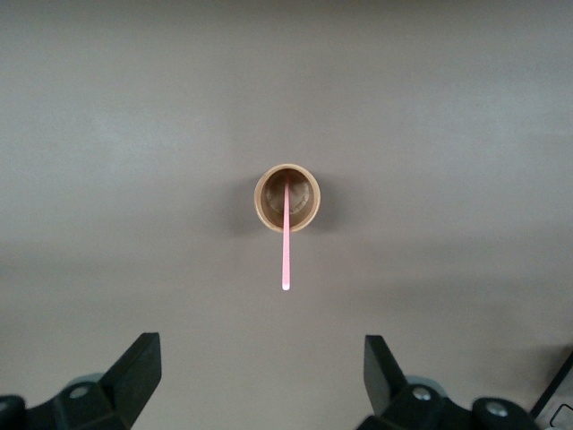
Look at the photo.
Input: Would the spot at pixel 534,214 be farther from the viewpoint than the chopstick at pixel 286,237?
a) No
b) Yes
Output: b
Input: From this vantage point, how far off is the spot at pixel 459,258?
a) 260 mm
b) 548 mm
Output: b
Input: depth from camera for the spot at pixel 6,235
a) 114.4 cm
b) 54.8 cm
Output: b
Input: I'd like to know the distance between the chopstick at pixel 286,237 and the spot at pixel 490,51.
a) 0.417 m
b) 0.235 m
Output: a
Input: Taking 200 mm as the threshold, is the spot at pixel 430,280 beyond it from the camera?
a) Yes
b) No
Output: a
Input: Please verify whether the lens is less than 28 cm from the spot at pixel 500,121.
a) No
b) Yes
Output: a
